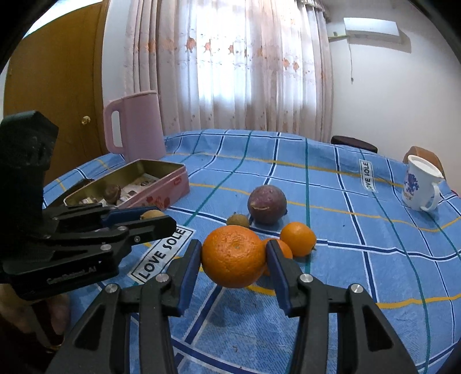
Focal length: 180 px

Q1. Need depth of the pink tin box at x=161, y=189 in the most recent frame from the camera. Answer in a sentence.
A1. The camera depth at the pink tin box at x=161, y=189 in the most recent frame is 24.7 centimeters.

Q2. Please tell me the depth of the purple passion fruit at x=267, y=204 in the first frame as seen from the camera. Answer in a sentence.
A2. The purple passion fruit at x=267, y=204 in the first frame sits 20.3 centimeters from the camera.

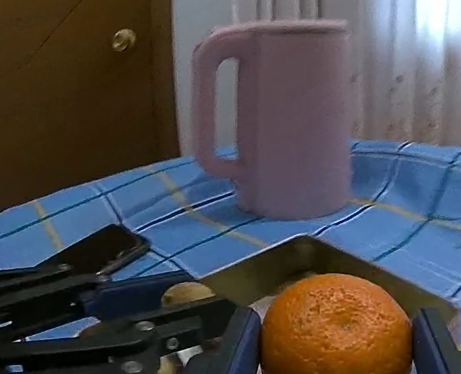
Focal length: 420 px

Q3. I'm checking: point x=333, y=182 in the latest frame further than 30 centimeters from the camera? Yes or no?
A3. yes

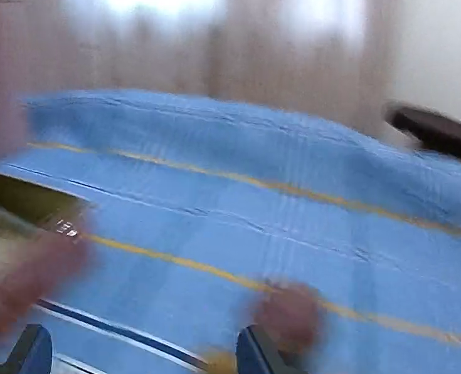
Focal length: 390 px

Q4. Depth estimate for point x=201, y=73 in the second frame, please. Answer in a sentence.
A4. The distance between the lens and point x=201, y=73 in the second frame is 41.3 centimeters.

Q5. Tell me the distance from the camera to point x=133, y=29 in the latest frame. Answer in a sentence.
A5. The distance between the camera and point x=133, y=29 in the latest frame comes out to 118.2 centimeters.

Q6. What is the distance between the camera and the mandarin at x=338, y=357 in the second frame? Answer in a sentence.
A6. The picture puts the mandarin at x=338, y=357 in the second frame at a depth of 9.8 centimeters.

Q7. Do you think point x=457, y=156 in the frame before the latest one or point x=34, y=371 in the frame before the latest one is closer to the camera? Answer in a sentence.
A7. Of point x=457, y=156 in the frame before the latest one and point x=34, y=371 in the frame before the latest one, nearest the camera position is point x=34, y=371 in the frame before the latest one.

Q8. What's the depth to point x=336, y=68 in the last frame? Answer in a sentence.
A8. Point x=336, y=68 in the last frame has a depth from the camera of 198.4 centimeters.

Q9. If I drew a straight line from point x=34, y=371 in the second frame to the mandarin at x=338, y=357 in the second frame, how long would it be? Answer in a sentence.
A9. As the crow flies, point x=34, y=371 in the second frame to the mandarin at x=338, y=357 in the second frame is 9.4 centimeters.

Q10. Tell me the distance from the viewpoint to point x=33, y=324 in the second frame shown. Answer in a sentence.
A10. Seen from the camera, point x=33, y=324 in the second frame shown lies at a depth of 16.9 centimeters.

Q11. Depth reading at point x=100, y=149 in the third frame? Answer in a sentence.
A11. Measured from the camera, point x=100, y=149 in the third frame is 45.4 centimeters away.

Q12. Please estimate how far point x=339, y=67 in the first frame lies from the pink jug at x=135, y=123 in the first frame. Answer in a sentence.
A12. The 3D distance between point x=339, y=67 in the first frame and the pink jug at x=135, y=123 in the first frame comes to 264.1 centimeters.

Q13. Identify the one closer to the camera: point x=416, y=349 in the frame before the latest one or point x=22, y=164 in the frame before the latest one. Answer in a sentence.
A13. Comparing point x=416, y=349 in the frame before the latest one with point x=22, y=164 in the frame before the latest one, the nearer to the camera is point x=416, y=349 in the frame before the latest one.

